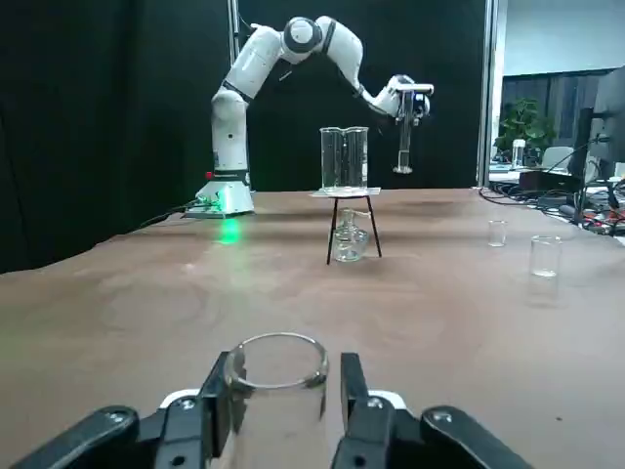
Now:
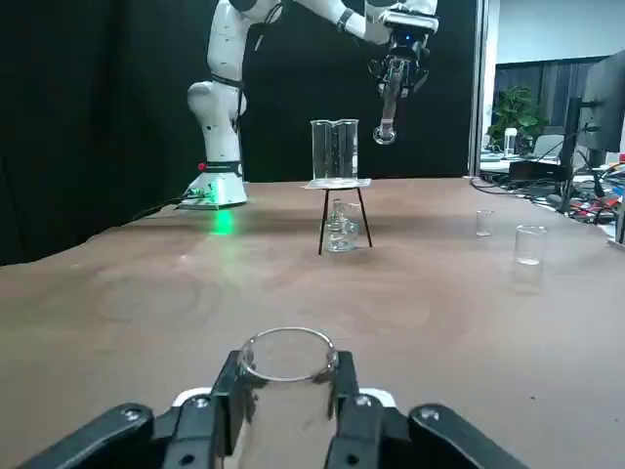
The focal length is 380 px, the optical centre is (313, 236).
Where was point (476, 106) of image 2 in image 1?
[484, 118]
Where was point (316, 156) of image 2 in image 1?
[326, 165]
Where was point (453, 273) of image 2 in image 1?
[466, 284]
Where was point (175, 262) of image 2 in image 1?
[180, 270]
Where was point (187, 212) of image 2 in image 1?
[193, 220]
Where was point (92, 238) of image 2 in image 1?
[96, 246]
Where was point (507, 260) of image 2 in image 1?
[522, 272]
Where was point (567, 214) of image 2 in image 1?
[581, 225]
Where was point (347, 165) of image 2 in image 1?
[356, 174]
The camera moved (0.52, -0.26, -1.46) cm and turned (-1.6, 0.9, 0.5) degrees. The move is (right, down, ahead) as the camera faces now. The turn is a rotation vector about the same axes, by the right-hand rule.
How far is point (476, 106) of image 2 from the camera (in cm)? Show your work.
Match in image 1: (484, 118)
Lens distortion: small
With the camera's turn undone = (484, 118) rotated by (1.6, -0.9, -0.5) degrees = (477, 106)
Shift in x = 477 - 476 = 1 px, too small to triangulate
Depth ~ 171.5 cm
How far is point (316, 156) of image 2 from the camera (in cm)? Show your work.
Match in image 1: (326, 165)
Lens distortion: small
With the camera's turn undone = (326, 165) rotated by (1.6, -0.9, -0.5) degrees = (319, 154)
Shift in x = 319 - 316 = 3 px, too small to triangulate
Depth ~ 71.9 cm
